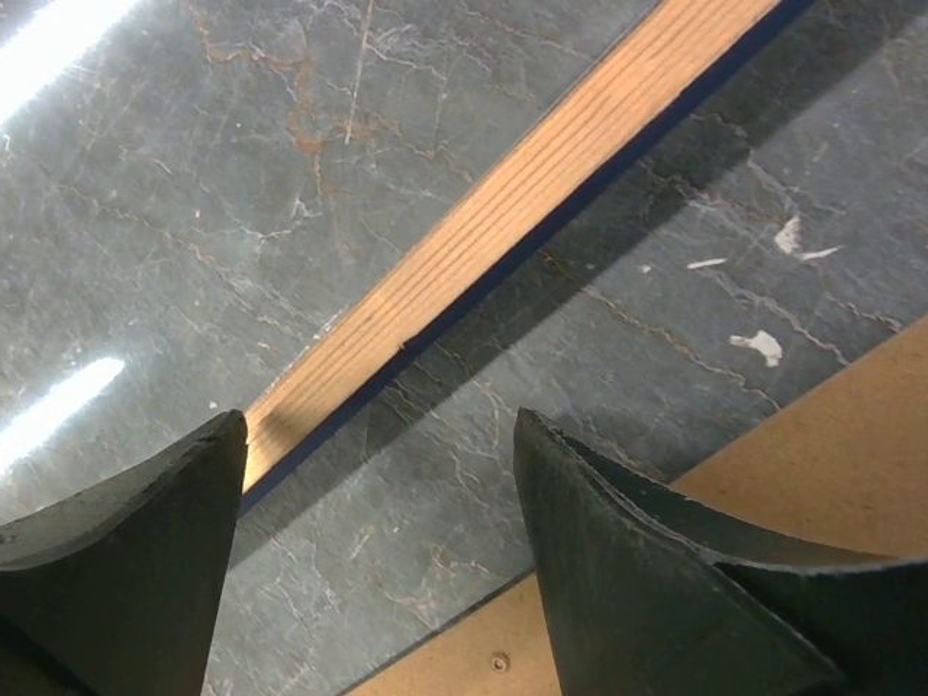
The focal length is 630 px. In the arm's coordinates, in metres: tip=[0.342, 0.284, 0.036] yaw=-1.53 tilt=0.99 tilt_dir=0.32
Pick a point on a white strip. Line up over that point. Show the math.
White strip: pixel (50, 28)
Spot straight below the gripper: (416, 415)
Gap right in the image ≈ -0.146 m
Gap up in the image ≈ 0.144 m
Image right, in the arm's axes = (cos(yaw), sin(yaw)) = (cos(-1.53), sin(-1.53)) = (0.041, -0.999)
Image up, in the arm's axes = (-sin(yaw), cos(yaw)) = (0.999, 0.041)
Move = gap right · image right + gap up · image up = -0.146 · (0.041, -0.999) + 0.144 · (0.999, 0.041) = (0.138, 0.152) m
Goal = tip + move = (0.342, 0.284) + (0.138, 0.152) = (0.480, 0.436) m
Length of the move = √(0.138² + 0.152²) = 0.205 m
Lined up before the move (within 0.02 m)? 0.205 ≥ 0.02, so no
